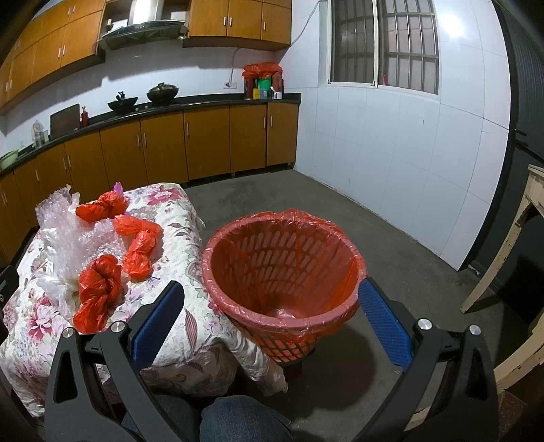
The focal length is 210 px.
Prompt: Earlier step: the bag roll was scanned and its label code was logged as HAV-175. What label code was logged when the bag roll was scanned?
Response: The label code logged for the bag roll was HAV-175.

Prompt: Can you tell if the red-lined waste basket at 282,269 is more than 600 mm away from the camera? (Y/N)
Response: N

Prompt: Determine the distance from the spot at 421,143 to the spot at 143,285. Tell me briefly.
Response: 1490 mm or so.

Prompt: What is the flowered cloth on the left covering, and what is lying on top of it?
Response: The flowered cloth covers a table, and crumpled red and clear plastic bags are lying on it.

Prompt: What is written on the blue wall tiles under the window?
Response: The wall tiles are white, with no writing visible.

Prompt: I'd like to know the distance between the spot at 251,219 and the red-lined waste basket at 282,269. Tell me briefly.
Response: Just about 152 mm.

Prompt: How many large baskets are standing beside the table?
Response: There is one large basket beside the table.

